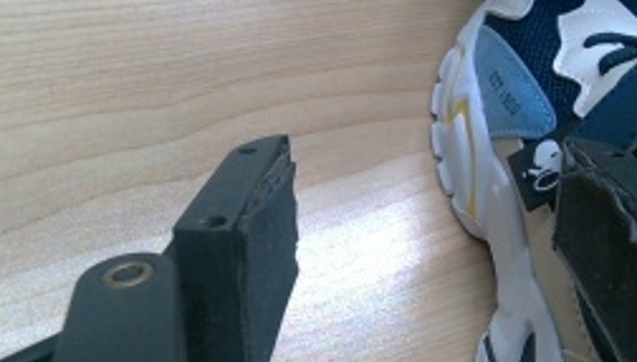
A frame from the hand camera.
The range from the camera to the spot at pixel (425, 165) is 19.4 cm.
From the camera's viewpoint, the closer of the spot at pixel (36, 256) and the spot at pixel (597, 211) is the spot at pixel (597, 211).
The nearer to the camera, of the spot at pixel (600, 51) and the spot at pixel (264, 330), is the spot at pixel (264, 330).
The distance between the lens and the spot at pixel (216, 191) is 8.9 cm.
